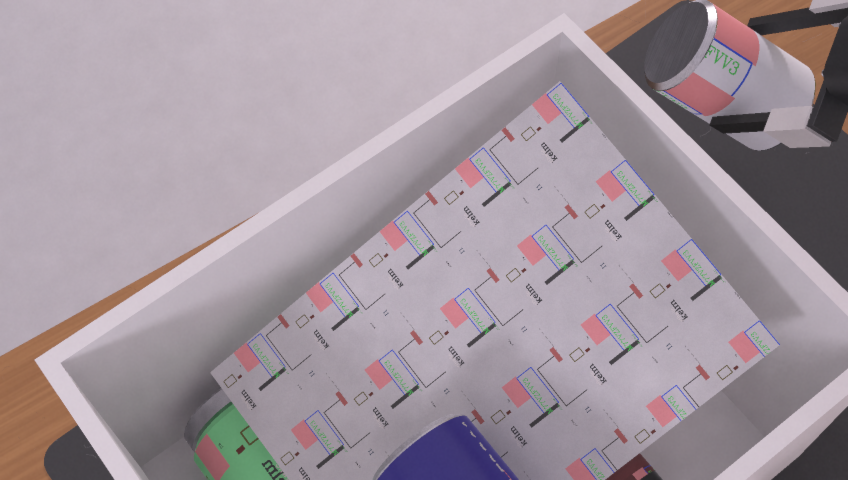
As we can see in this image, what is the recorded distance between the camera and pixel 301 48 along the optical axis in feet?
6.767

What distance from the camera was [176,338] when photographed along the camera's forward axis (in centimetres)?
77.0

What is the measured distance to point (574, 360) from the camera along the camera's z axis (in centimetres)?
75.4

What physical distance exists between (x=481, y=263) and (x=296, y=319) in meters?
0.127

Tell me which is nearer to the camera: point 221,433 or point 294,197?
point 294,197

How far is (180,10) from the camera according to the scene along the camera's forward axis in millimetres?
2098

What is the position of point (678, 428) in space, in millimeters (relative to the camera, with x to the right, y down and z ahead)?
(189, 140, 903)

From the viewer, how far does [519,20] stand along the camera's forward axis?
2087 millimetres

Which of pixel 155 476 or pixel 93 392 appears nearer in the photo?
pixel 93 392

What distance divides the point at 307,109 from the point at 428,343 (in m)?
1.281

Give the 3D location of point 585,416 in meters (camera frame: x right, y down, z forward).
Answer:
(0.100, 0.109, 0.751)

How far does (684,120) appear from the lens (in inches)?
40.39

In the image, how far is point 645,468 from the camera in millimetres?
839

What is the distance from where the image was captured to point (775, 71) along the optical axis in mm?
880

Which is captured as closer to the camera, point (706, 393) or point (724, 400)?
point (706, 393)

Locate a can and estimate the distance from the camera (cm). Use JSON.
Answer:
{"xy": [724, 69], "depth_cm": 86.2}

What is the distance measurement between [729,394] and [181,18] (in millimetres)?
1436

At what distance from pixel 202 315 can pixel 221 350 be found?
0.065 metres
